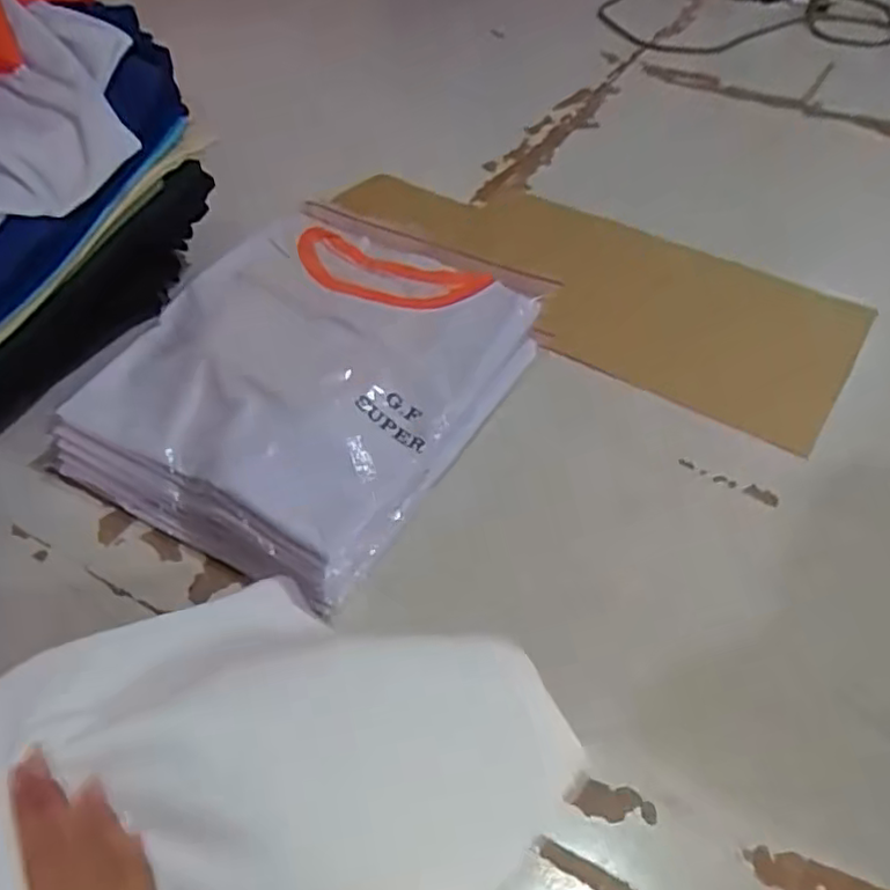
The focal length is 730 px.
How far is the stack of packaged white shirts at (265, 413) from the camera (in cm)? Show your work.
Edges: (405, 247), (171, 538)
Physical span: about 33.1 cm
Span in pixels = sqrt((405 - 171)^2 + (538 - 247)^2) = 373 px
Distance from the camera = focal length * physical span / span in pixels = 730 * 33.1 / 373 = 64.8 cm
